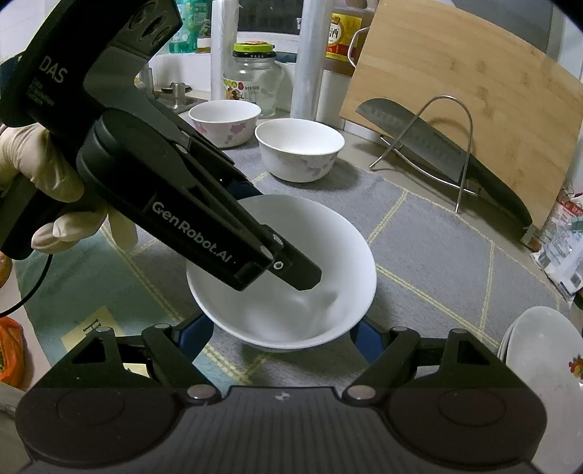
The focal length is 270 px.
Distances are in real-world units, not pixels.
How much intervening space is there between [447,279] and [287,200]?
194 mm

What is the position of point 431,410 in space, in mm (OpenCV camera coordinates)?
(32, 35, 44)

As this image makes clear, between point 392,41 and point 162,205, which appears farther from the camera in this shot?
point 392,41

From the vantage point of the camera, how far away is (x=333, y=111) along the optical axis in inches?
18.40

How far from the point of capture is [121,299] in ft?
0.64

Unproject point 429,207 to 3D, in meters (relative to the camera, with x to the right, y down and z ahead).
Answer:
(0.202, -0.057, 0.328)

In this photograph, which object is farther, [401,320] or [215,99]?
[215,99]

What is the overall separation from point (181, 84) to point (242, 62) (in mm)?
188

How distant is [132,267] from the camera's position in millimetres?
221

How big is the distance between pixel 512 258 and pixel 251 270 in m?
0.38

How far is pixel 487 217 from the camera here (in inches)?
13.27

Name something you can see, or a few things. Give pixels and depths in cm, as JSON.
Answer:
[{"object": "white bowl", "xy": [292, 306], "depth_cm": 17.9}, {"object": "bamboo cutting board", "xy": [474, 84], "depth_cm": 24.8}]

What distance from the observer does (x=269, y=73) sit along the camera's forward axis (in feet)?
1.37

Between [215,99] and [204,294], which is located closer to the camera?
[204,294]

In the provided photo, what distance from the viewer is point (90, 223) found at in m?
0.12

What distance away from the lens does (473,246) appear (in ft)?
0.93

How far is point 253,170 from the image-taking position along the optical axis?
1.119 ft

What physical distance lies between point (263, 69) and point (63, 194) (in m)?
0.44
